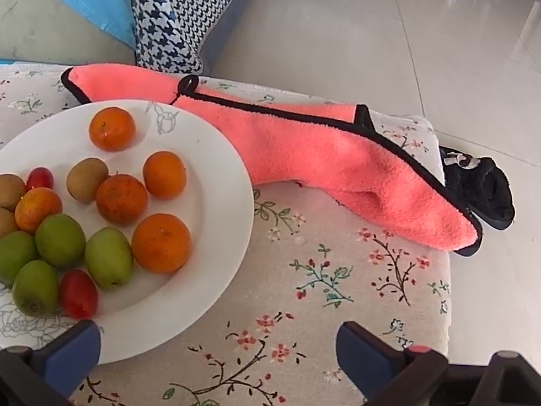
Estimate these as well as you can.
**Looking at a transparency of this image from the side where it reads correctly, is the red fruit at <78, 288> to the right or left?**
left

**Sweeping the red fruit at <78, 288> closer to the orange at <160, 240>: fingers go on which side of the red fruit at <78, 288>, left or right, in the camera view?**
left

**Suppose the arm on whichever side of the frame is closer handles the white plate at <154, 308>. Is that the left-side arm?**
yes

